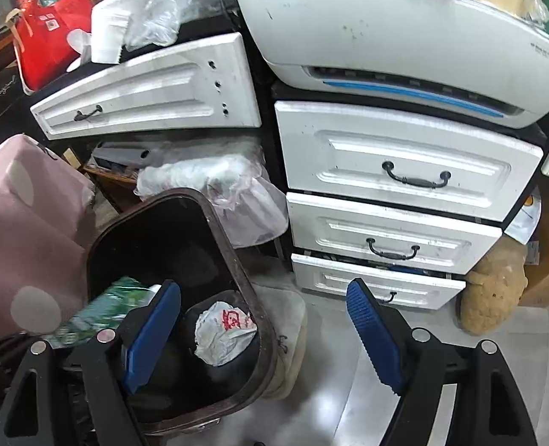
far object the printer at pixel 400,47 vs the crumpled wrapper at pixel 225,331	The crumpled wrapper.
the spot at pixel 42,179 depth from viewpoint	28 centimeters.
the spot at pixel 442,186 camera depth	32 centimeters.
camera range to the spot at pixel 225,356	46 centimeters.
